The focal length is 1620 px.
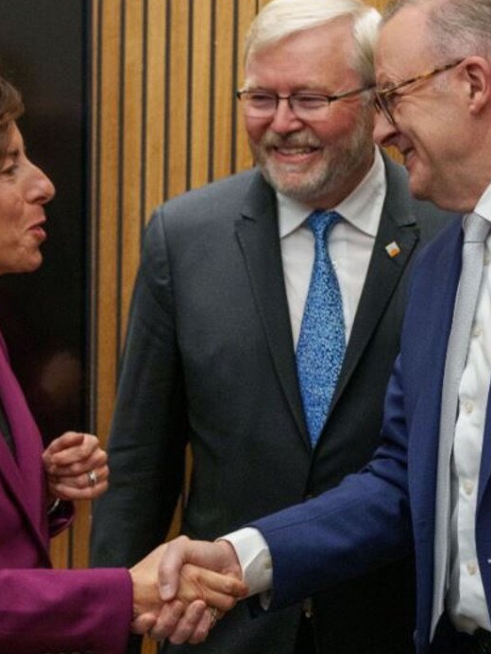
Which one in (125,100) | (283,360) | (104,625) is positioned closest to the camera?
(104,625)

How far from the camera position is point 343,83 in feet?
9.84

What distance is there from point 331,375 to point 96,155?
2.80ft

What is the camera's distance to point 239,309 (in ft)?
9.79

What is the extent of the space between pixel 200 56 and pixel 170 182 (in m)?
0.28

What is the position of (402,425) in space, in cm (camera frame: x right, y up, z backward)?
(27, -17, -272)

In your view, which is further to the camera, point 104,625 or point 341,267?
point 341,267

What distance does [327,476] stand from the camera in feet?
9.59

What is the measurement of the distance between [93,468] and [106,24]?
1.10 m

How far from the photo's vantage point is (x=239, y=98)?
3.16 m

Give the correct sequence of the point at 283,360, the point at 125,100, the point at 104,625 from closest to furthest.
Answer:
the point at 104,625 < the point at 283,360 < the point at 125,100

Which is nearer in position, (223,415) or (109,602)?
(109,602)

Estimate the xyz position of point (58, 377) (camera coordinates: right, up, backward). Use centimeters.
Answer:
(-41, -11, -350)

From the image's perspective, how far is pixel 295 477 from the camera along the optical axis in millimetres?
2929

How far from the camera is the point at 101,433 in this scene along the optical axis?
3.54 m

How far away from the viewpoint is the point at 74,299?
3488mm

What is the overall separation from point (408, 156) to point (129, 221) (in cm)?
105

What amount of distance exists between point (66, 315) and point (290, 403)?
756mm

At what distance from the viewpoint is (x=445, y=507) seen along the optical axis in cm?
245

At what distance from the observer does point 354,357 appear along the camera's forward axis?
114 inches

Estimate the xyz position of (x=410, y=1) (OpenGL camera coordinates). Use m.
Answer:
(0.26, 0.52, -2.57)

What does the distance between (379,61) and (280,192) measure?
0.44 metres

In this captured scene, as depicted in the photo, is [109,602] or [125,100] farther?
[125,100]
